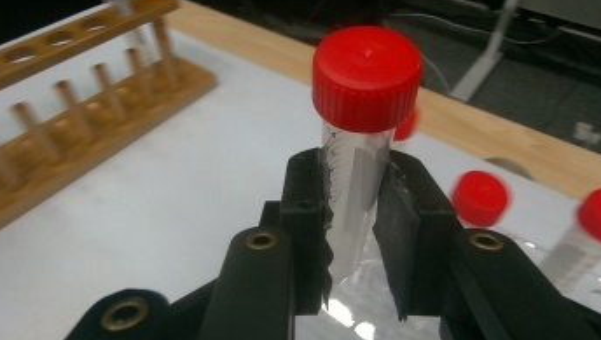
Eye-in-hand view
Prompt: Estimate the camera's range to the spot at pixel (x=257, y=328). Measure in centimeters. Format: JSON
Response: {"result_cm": 5}

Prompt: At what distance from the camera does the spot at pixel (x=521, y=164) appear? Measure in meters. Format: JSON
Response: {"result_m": 0.35}

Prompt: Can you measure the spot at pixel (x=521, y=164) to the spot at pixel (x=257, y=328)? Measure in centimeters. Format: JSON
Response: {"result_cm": 37}

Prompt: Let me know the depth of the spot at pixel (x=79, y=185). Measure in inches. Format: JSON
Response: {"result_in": 12}

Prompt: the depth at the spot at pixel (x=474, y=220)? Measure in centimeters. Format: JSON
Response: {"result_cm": 14}

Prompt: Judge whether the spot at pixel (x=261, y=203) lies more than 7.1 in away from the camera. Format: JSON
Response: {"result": true}

